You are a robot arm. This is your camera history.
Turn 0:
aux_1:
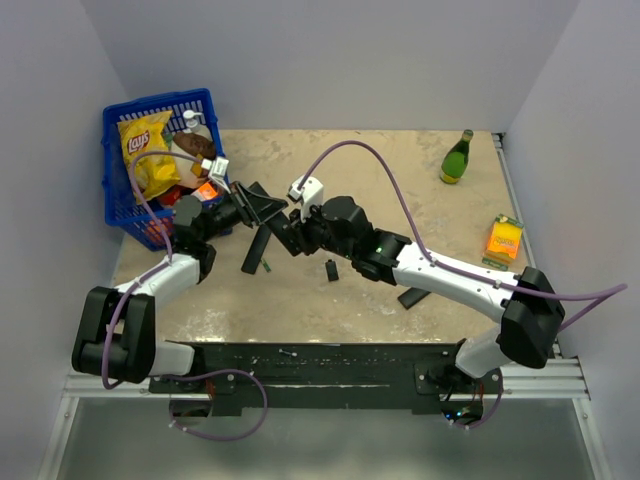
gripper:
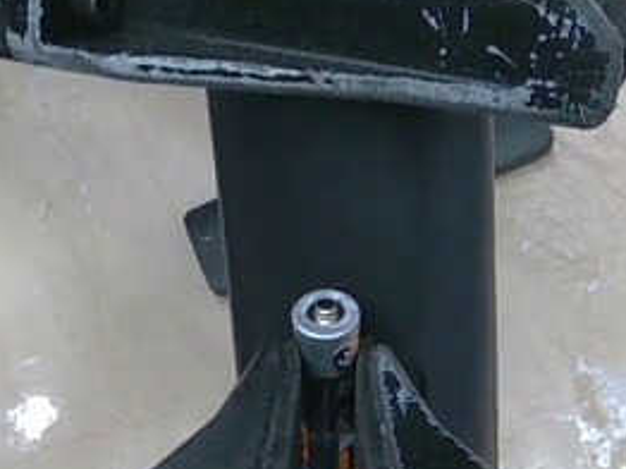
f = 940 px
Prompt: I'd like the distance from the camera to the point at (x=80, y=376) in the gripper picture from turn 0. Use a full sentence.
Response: The camera sees the point at (x=80, y=376) in the gripper picture from turn 0 at a depth of 0.378 m.

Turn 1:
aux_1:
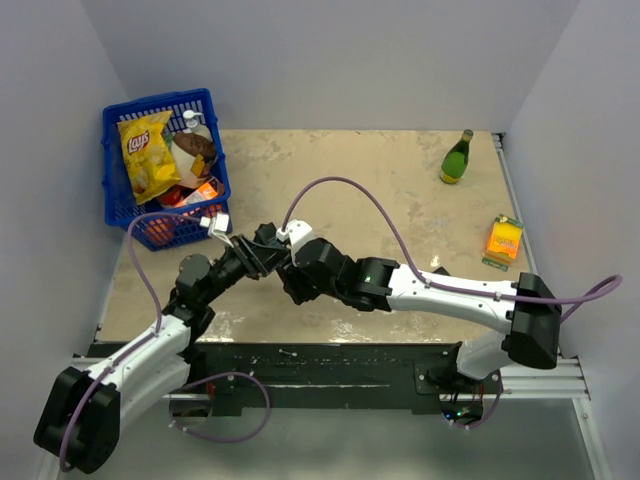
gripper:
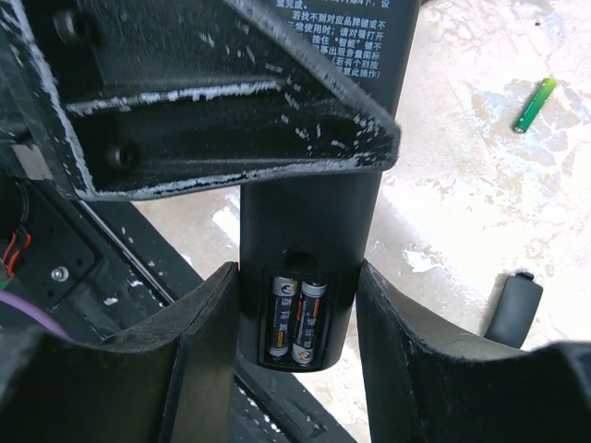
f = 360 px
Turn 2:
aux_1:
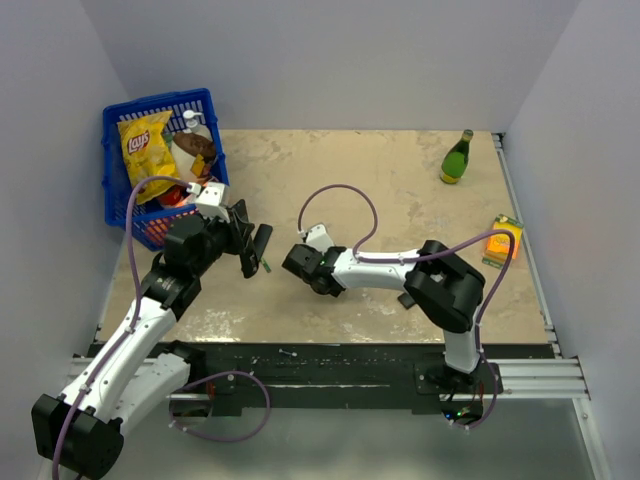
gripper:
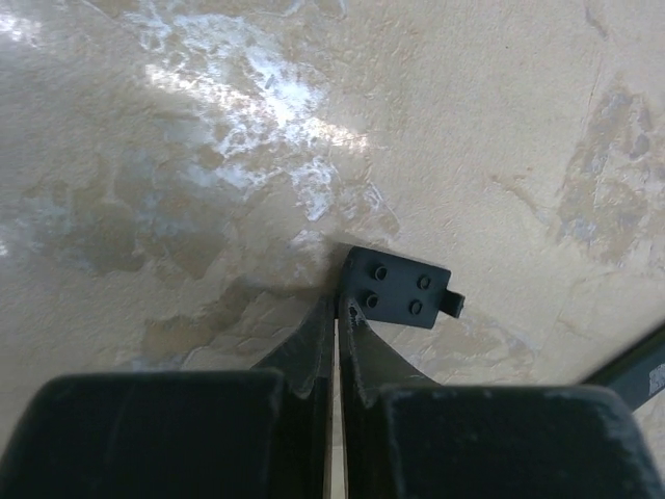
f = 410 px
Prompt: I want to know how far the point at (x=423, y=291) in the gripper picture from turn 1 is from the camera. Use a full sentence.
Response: The camera sees the point at (x=423, y=291) in the gripper picture from turn 1 at a depth of 0.290 m.

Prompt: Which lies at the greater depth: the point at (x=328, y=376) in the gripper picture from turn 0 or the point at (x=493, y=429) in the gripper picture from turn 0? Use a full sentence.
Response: Of the two, the point at (x=328, y=376) in the gripper picture from turn 0 and the point at (x=493, y=429) in the gripper picture from turn 0, the farther is the point at (x=493, y=429) in the gripper picture from turn 0.

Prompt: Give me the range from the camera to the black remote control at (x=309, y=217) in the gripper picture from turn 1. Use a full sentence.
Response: The black remote control at (x=309, y=217) in the gripper picture from turn 1 sits 0.118 m from the camera.

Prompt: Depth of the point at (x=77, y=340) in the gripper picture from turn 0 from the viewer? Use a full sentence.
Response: The image puts the point at (x=77, y=340) in the gripper picture from turn 0 at a depth of 0.383 m.

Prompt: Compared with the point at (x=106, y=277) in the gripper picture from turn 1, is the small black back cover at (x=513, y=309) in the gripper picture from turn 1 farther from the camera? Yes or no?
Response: No.

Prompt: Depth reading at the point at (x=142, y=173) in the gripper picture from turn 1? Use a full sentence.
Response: The estimated depth of the point at (x=142, y=173) in the gripper picture from turn 1 from the camera is 0.093 m.

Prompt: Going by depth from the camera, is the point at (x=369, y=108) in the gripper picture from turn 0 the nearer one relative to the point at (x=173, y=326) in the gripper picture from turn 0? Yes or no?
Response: Yes.

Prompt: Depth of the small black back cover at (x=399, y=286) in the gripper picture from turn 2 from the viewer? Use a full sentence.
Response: The small black back cover at (x=399, y=286) in the gripper picture from turn 2 sits 0.160 m from the camera.

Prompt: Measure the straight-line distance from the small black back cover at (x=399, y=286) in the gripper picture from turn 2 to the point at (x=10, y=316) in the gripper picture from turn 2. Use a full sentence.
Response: Between the small black back cover at (x=399, y=286) in the gripper picture from turn 2 and the point at (x=10, y=316) in the gripper picture from turn 2, the distance is 0.126 m.

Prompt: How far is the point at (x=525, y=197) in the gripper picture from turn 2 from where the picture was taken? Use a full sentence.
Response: Relative to the camera, the point at (x=525, y=197) in the gripper picture from turn 2 sits at a depth of 0.185 m.

